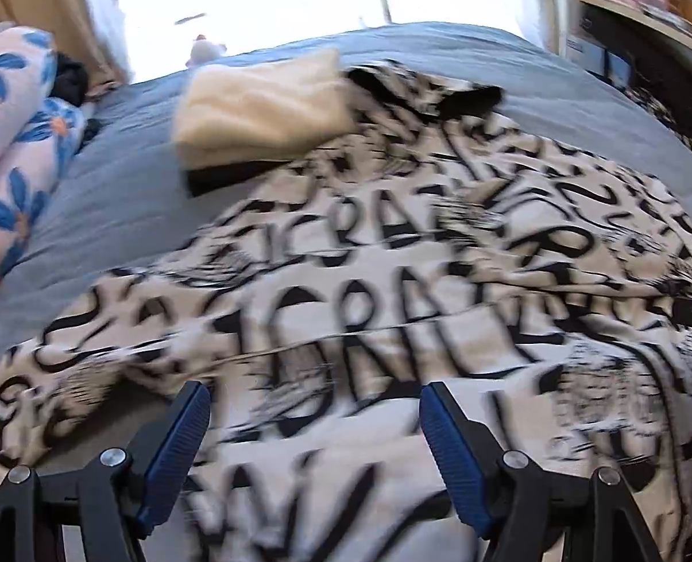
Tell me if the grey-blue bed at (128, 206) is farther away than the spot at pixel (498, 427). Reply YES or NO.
YES
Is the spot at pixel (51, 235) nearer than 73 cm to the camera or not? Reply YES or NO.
YES
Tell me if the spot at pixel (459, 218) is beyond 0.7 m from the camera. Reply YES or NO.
NO
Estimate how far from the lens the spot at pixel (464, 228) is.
The camera is 34.9 cm from the spot at pixel (464, 228).
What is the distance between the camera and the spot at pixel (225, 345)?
The spot at pixel (225, 345) sits about 27.1 cm away.
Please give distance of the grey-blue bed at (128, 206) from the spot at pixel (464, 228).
Around 49.7 cm, point to point.
